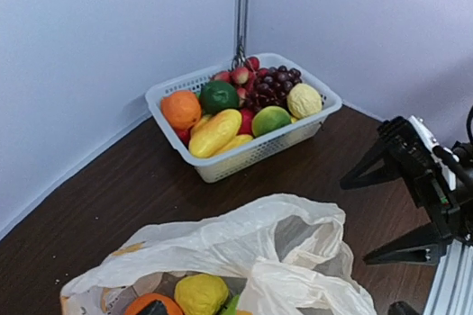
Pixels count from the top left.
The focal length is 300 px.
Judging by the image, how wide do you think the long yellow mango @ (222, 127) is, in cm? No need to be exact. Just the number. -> 5
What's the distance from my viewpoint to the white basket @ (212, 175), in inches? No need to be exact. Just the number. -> 21
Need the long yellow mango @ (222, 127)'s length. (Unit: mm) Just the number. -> 113
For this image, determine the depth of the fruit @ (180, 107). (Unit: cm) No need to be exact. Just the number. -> 52
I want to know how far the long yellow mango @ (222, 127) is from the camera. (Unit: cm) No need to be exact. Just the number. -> 51
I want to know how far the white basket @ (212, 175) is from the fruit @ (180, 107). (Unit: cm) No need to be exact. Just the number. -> 13
